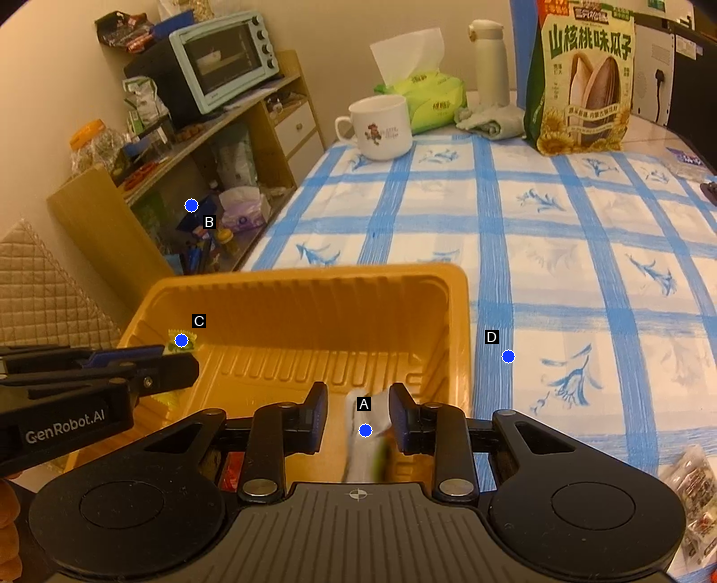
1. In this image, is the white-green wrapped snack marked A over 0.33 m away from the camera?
nope
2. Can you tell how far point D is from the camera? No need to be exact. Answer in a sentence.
Looking through the camera, point D is about 0.23 m away.
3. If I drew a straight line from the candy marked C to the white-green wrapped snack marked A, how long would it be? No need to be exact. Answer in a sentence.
The 3D distance between the candy marked C and the white-green wrapped snack marked A comes to 0.12 m.
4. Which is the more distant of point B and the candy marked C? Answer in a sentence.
Ranking point B and the candy marked C by depth, the farther comes out as point B.
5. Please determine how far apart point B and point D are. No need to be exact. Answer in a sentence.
Point D lies at a distance from point B of about 1.22 m.
